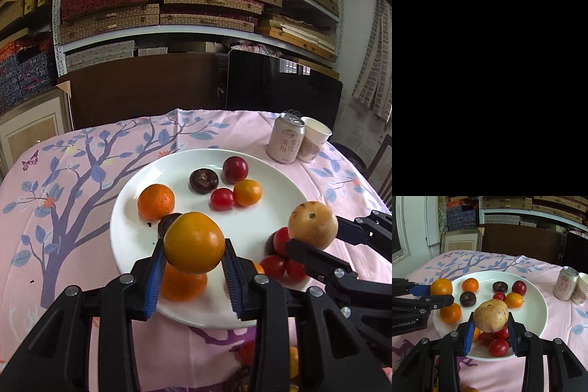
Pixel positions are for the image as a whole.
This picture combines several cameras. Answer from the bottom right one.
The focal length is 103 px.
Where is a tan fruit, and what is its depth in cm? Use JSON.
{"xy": [491, 316], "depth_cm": 10.6}
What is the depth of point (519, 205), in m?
0.72
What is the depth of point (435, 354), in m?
0.06
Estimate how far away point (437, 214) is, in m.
1.00
